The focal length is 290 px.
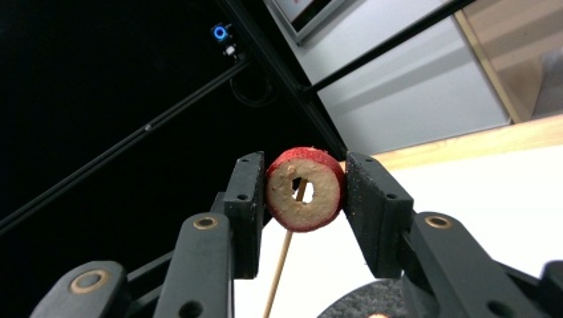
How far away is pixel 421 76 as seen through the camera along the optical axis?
1.380m

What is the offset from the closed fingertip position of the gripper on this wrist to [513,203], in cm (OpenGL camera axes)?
(21.0, -3.6, -15.8)

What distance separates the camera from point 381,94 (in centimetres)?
156.6

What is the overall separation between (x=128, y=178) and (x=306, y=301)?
1.144 meters

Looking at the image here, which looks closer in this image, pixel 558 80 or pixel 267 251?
pixel 267 251

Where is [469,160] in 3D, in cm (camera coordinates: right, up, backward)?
(23.7, -0.3, -36.1)

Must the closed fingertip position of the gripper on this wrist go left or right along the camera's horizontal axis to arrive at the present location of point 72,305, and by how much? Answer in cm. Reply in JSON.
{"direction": "left", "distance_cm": 4.4}

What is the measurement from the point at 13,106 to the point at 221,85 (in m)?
0.833

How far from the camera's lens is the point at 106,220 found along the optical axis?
3.924ft

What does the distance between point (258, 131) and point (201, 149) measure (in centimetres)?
33.3

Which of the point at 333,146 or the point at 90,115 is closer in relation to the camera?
the point at 90,115

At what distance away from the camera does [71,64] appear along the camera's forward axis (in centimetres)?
118.3

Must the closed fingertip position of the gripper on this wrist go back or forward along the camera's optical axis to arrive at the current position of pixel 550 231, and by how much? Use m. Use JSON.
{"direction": "forward", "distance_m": 0.115}

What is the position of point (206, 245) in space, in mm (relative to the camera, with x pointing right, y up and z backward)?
(-16, -18, -61)

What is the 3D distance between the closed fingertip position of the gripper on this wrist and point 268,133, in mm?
1527

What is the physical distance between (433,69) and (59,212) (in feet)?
5.589

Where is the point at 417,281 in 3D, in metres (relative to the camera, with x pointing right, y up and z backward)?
(0.031, -0.028, -0.066)

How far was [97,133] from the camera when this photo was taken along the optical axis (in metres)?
1.211

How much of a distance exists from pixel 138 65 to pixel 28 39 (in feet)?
1.275

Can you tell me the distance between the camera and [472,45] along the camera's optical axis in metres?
1.190

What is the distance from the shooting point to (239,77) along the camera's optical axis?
1569mm

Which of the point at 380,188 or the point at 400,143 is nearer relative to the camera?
the point at 380,188

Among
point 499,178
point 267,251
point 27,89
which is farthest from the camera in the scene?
point 27,89

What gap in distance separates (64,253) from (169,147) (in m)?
0.580

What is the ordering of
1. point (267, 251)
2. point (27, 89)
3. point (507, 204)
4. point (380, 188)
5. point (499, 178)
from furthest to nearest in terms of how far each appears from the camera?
point (27, 89)
point (267, 251)
point (499, 178)
point (507, 204)
point (380, 188)

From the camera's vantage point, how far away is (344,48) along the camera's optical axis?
1539 mm

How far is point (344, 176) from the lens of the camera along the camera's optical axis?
115 mm
